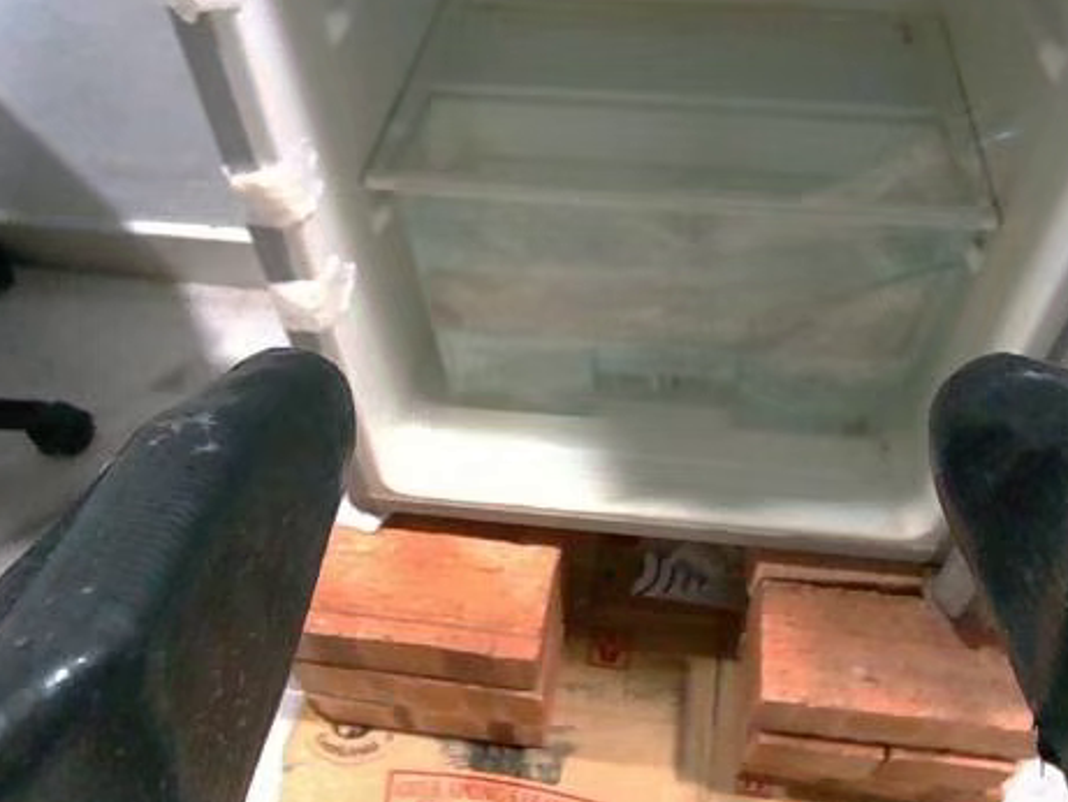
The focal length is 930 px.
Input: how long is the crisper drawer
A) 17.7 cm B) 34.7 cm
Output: B
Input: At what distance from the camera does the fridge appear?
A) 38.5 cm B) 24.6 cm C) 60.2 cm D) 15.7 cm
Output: C
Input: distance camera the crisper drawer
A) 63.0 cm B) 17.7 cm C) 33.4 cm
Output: A
